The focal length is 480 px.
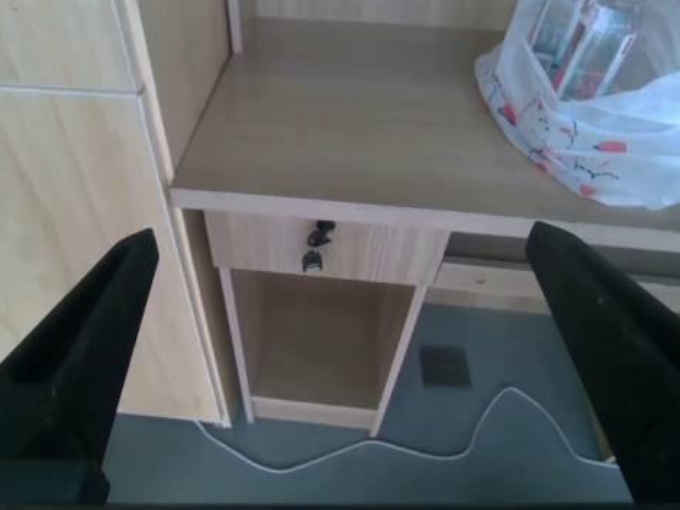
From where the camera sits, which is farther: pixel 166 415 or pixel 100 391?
pixel 166 415

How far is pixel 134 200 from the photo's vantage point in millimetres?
499

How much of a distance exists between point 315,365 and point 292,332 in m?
0.09

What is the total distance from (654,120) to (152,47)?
1.528 feet

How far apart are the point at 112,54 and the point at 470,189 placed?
1.252 feet

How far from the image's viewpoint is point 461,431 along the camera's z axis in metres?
1.03

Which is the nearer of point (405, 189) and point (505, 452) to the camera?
point (405, 189)

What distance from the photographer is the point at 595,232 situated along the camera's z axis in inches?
20.71

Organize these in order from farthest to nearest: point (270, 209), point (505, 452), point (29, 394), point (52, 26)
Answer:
point (505, 452) > point (270, 209) > point (52, 26) > point (29, 394)

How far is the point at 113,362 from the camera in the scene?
0.10 meters

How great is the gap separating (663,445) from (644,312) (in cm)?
2.6

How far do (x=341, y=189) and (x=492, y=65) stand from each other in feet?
0.88

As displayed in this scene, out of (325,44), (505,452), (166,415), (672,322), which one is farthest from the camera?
(505,452)

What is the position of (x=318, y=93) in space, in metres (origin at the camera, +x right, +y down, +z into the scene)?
(-0.031, -0.214, 0.632)

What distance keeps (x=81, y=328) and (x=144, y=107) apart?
1.286ft

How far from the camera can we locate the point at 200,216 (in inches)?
23.25

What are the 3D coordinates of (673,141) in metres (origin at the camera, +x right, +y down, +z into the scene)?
(0.310, -0.106, 0.475)

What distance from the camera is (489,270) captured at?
1.951ft

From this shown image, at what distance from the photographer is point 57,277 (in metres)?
0.59

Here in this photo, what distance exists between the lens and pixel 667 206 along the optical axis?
0.51 metres

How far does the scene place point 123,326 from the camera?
0.10 m

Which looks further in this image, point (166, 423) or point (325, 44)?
point (166, 423)

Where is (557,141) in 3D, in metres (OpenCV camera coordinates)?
(0.231, -0.122, 0.534)
